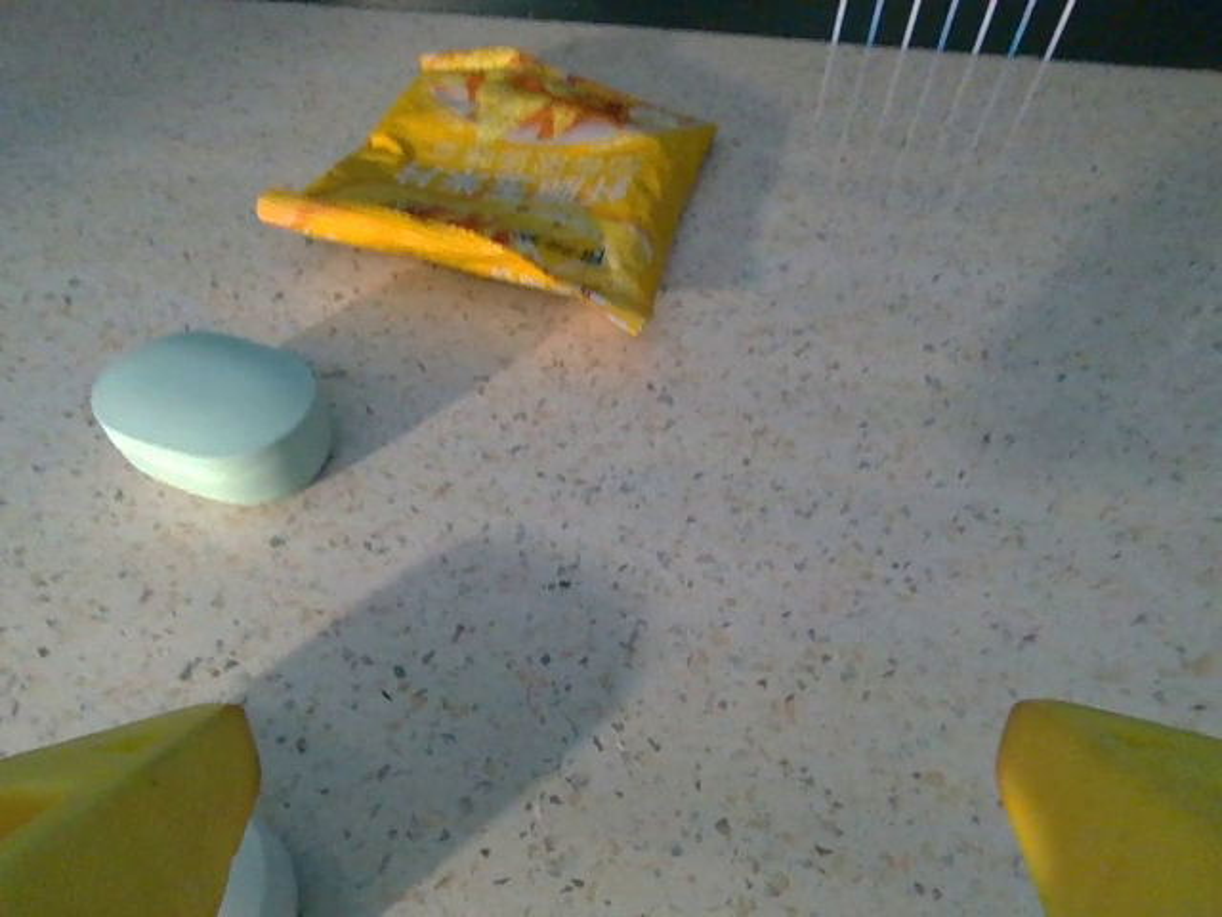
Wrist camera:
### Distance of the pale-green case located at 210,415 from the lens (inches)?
7.3 in

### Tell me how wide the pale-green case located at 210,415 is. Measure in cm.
6.2 cm

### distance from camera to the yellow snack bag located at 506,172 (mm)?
277 mm

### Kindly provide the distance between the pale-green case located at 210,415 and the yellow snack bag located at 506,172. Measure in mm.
147 mm

